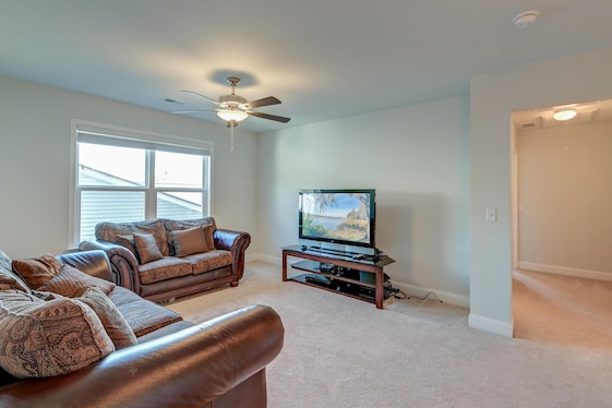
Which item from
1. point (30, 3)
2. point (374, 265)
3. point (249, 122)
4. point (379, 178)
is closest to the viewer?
point (30, 3)

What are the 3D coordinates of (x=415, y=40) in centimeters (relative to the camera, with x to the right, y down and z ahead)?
(83, -124, 227)

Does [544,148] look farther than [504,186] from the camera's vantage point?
Yes

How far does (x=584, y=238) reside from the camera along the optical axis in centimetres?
462

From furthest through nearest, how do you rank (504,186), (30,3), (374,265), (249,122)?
(249,122) → (374,265) → (504,186) → (30,3)

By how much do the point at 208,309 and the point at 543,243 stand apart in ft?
16.9

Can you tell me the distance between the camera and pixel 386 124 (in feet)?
13.4

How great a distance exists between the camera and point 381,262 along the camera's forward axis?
3508 millimetres

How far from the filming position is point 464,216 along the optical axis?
138 inches

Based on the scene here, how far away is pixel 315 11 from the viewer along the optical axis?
1.90 metres

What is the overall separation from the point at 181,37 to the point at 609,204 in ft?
19.4

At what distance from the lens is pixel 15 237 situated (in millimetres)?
3227

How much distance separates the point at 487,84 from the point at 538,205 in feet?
10.4

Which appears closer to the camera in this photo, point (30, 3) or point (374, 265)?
point (30, 3)

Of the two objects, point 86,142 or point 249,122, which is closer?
point 86,142

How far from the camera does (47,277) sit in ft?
6.43

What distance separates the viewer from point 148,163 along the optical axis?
4.35 m

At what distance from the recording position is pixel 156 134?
4.31 m

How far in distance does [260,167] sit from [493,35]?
4206 millimetres

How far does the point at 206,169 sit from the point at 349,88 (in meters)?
2.83

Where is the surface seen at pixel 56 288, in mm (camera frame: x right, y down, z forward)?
(-1574, 529, 1916)

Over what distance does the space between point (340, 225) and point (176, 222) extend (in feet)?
7.50

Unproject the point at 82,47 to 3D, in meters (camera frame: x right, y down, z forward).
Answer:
(-1.81, -1.27, 2.39)
